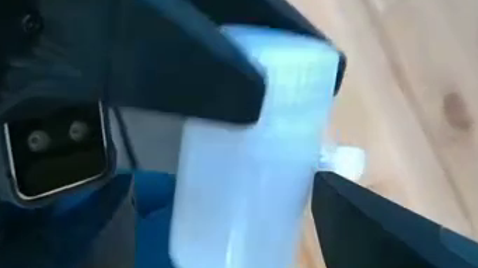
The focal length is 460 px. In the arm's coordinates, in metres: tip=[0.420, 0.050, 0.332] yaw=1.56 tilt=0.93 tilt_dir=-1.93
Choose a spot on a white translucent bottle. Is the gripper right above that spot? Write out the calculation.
White translucent bottle: pixel (246, 170)
Spot straight below the gripper: (232, 190)
Gap right in the image ≈ 0.005 m
Gap up in the image ≈ 0.006 m
Image right, in the arm's axes = (cos(yaw), sin(yaw)) = (cos(1.56), sin(1.56)) = (0.011, 1.000)
Image up, in the arm's axes = (-sin(yaw), cos(yaw)) = (-1.000, 0.011)
Move = gap right × image right + gap up × image up = 0.005 × (0.011, 1.000) + 0.006 × (-1.000, 0.011) = (-0.006, 0.005) m
Target = tip + move = (0.420, 0.050) + (-0.006, 0.005) = (0.414, 0.055) m
Length of the move = √((-0.006)² + 0.005²) = 0.008 m
Lined up (within 0.02 m)? 0.008 < 0.02, so yes
